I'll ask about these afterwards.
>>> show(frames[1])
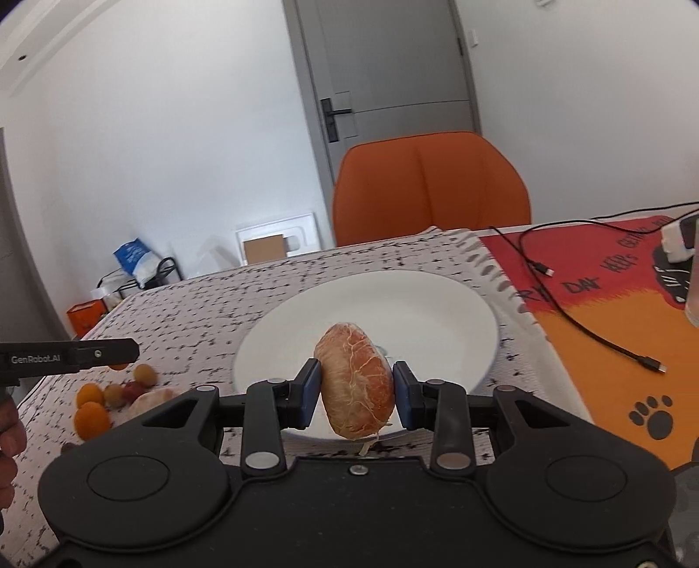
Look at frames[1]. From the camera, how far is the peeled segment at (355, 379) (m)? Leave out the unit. 0.12
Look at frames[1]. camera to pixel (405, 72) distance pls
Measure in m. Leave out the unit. 1.38
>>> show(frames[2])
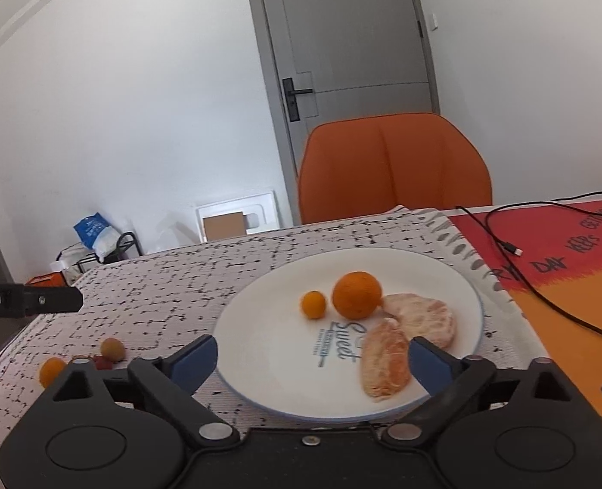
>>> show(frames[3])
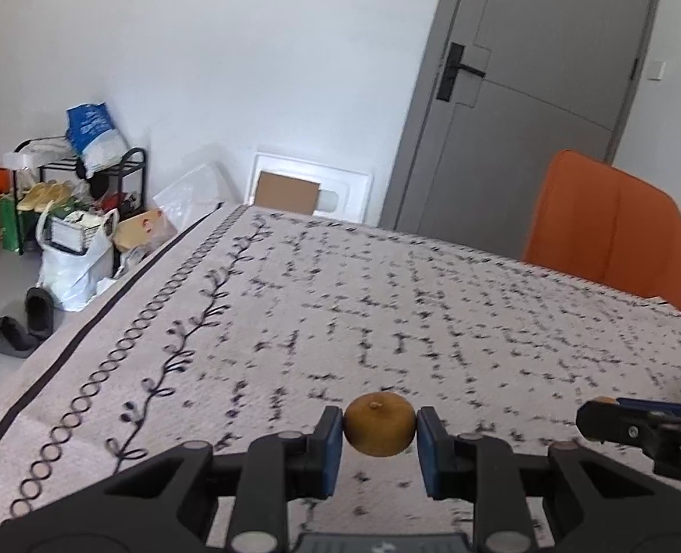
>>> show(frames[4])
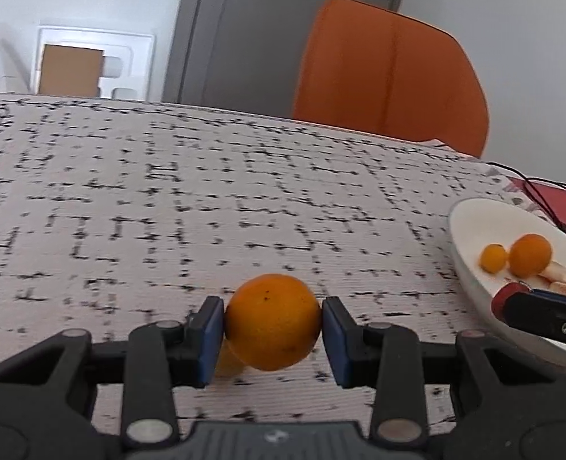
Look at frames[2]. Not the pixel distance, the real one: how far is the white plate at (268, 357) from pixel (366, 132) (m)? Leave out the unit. 0.67
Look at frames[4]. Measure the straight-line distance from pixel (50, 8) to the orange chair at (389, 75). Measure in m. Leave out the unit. 1.28
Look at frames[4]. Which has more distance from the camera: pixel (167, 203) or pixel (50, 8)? pixel (50, 8)
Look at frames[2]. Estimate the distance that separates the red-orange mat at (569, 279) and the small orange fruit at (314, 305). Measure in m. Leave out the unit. 0.28
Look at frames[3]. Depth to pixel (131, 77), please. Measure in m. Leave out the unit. 1.53
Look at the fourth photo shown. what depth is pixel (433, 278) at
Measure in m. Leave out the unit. 0.32
